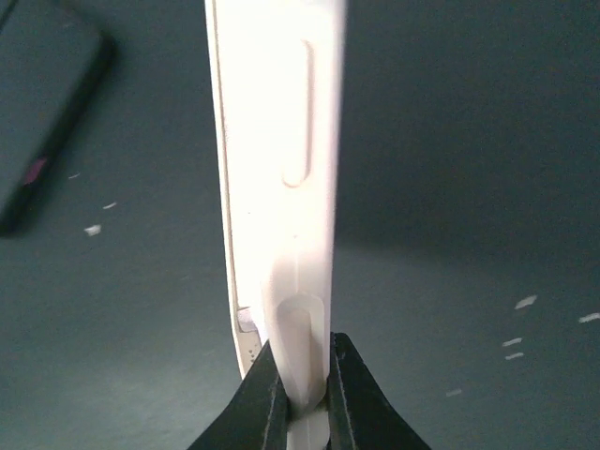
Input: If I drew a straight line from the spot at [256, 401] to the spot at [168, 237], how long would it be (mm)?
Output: About 169 mm apart.
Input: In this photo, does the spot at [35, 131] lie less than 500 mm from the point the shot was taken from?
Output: Yes.
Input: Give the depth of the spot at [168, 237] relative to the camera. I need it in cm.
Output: Its depth is about 21.4 cm.
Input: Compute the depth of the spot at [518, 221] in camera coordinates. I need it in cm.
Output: Estimated at 18.7 cm.
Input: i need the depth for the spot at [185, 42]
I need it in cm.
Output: 22.1 cm or so.
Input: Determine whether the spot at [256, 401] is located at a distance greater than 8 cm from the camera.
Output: No.
